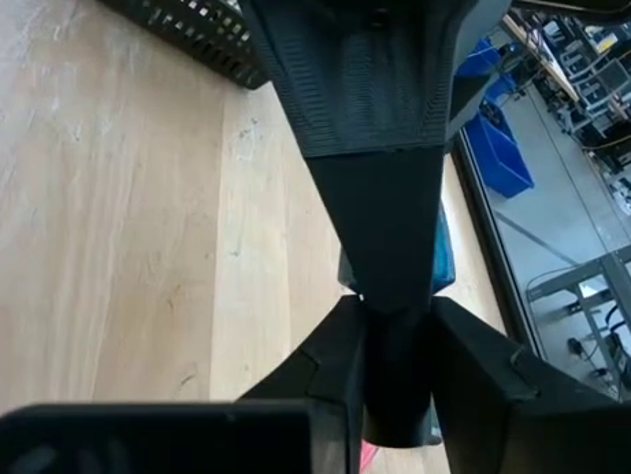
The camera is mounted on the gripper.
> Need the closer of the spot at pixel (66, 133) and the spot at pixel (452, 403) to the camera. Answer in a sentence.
In the depth comparison of the spot at pixel (66, 133) and the spot at pixel (452, 403), the closer one is the spot at pixel (452, 403).
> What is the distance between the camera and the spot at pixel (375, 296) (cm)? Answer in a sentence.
The depth of the spot at pixel (375, 296) is 8.7cm.
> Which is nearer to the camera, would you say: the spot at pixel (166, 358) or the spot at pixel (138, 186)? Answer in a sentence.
In the comparison between the spot at pixel (166, 358) and the spot at pixel (138, 186), the closer to the camera is the spot at pixel (166, 358).
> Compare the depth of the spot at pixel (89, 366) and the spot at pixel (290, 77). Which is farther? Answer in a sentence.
Between the spot at pixel (290, 77) and the spot at pixel (89, 366), the one that lies farther from the camera is the spot at pixel (89, 366).
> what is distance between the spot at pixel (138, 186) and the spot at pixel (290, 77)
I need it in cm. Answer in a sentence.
Measured point to point, the spot at pixel (138, 186) and the spot at pixel (290, 77) are 17.5cm apart.
